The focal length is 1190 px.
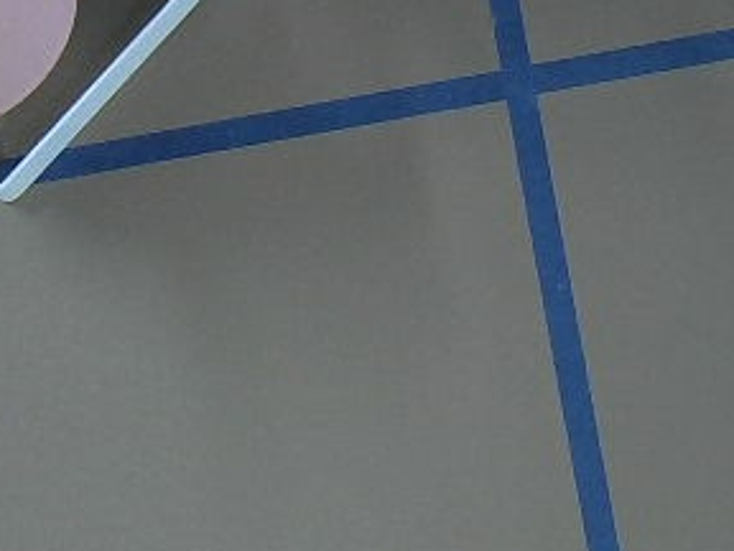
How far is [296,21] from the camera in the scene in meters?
0.428

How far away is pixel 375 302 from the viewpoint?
1.357 feet

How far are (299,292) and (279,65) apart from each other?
0.081 meters

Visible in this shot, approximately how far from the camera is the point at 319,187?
1.379 feet

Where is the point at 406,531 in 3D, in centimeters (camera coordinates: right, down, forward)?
(1.3, 8.8, 40.3)

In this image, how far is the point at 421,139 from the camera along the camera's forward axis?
1.374 ft

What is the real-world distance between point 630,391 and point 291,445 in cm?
11.8

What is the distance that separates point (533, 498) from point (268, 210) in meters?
0.136

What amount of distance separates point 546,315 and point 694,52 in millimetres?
105

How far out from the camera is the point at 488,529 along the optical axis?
0.400 metres

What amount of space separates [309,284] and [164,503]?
0.091m

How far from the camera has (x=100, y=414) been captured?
418mm

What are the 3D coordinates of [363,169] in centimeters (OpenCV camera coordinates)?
(-0.1, -3.7, 41.9)

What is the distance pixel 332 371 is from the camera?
16.23 inches

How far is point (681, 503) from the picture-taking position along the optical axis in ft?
1.295

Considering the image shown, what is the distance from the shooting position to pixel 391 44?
0.424m

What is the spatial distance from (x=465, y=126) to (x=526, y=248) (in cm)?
4.8

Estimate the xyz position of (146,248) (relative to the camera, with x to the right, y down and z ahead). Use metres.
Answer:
(-0.077, -0.009, 0.424)
